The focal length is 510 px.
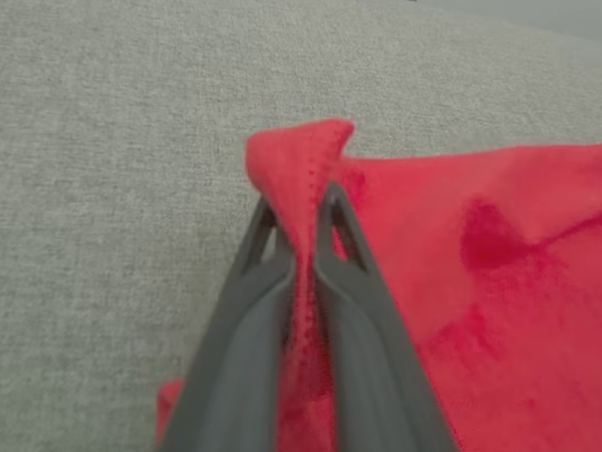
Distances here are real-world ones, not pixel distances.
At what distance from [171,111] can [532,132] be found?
0.547 ft

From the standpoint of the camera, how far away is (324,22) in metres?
0.264

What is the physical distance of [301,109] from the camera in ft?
0.670

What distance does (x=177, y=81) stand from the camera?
195mm

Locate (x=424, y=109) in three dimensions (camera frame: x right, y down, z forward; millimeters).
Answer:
(56, -53, 228)

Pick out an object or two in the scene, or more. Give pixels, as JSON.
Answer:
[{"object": "red cloth", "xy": [296, 158]}]

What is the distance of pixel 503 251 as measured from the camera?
17.9cm

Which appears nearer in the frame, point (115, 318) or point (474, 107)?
point (115, 318)

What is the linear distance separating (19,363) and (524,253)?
0.158 metres

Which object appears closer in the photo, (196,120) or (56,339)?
(56,339)

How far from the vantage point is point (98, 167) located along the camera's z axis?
160 millimetres

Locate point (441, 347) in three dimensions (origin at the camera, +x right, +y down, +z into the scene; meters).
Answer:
(0.041, 0.035, 0.153)

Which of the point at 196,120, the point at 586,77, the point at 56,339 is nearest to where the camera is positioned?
the point at 56,339

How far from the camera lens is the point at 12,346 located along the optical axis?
124mm

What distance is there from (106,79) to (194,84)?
32mm

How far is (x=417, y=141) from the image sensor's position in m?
0.210

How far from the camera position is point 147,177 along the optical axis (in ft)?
0.531

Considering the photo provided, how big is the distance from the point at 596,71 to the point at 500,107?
11.8 cm
